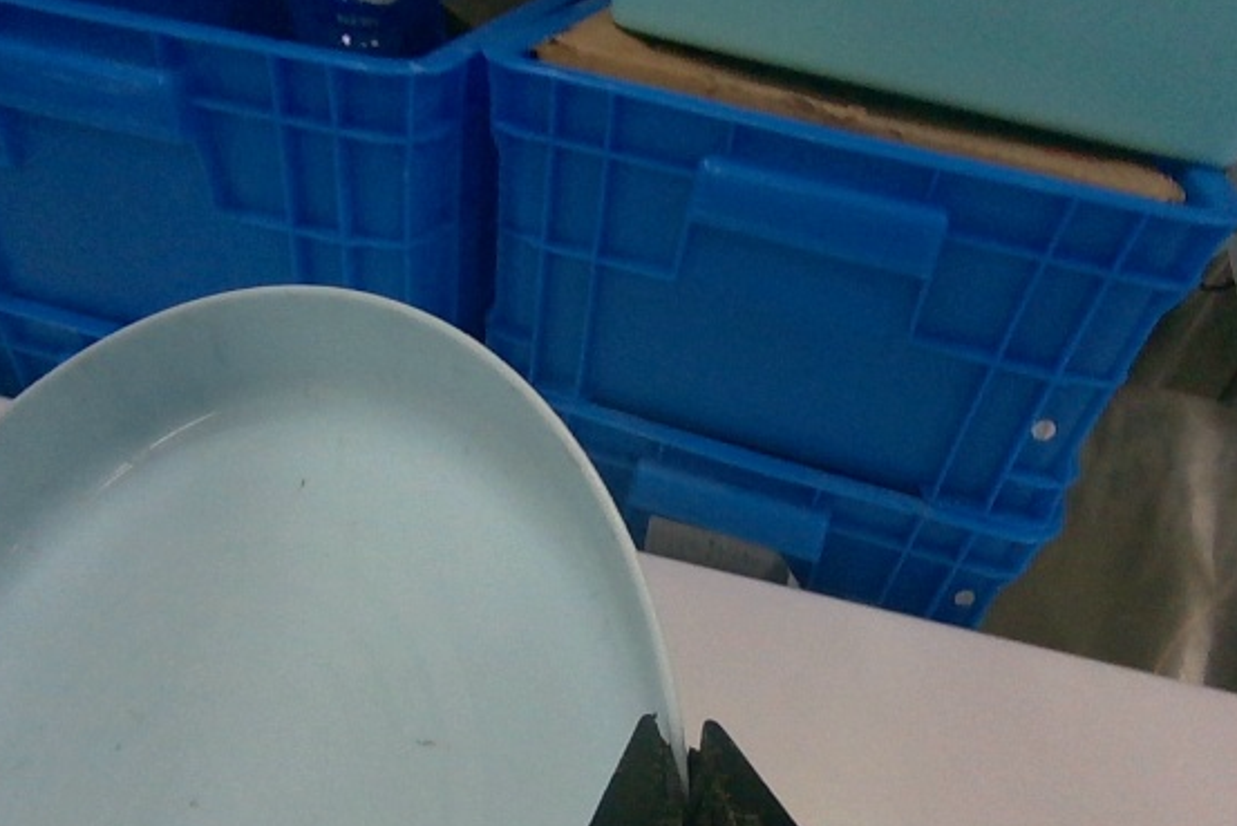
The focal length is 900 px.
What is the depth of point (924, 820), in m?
0.366
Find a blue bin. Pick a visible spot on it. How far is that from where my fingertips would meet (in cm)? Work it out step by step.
Where the fingertips would meet: at (670, 748), depth ~ 10.1 cm
Blue bin: at (916, 321), depth ~ 39.2 cm
Ahead = object depth - fingertip depth = 39.2 - 10.1 = 29.1 cm
Right of the fingertips ~ 13.4 cm
Down from the fingertips ~ -12.1 cm
Total distance = sqrt(ahead**2 + right**2 + down**2) = sqrt(29.1**2 + 13.4**2 + (-12.1)**2) = 34.2 cm
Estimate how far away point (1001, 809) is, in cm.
37.5
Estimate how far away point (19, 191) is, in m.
0.437
